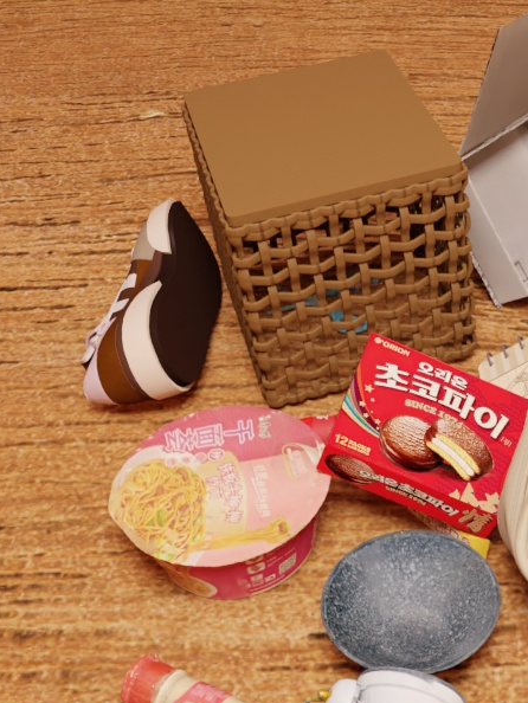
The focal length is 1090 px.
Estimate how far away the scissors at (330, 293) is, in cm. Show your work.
Edges: (280, 307), (383, 282)
Actual size across the line of sight ≈ 11.4 cm
Apparent size = sqrt((383 - 280)^2 + (307 - 282)^2) = 106 px
Depth = focal length * actual size / apparent size = 1090 * 11.4 / 106 = 117.2 cm
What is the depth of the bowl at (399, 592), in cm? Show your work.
Edges: (320, 601), (500, 601)
Actual size across the line of sight ≈ 13.9 cm
Apparent size = 500 - 320 = 180 px
Depth = focal length * actual size / apparent size = 1090 * 13.9 / 180 = 84.2 cm
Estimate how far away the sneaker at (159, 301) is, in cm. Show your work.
Edges: (186, 209), (92, 401)
Actual size across the line of sight ≈ 22.2 cm
Apparent size = sqrt((186 - 92)^2 + (401 - 209)^2) = 214 px
Depth = focal length * actual size / apparent size = 1090 * 22.2 / 214 = 113.1 cm
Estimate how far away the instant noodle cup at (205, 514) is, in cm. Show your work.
Edges: (108, 498), (325, 498)
Actual size across the line of sight ≈ 18.3 cm
Apparent size = 325 - 108 = 217 px
Depth = focal length * actual size / apparent size = 1090 * 18.3 / 217 = 91.9 cm
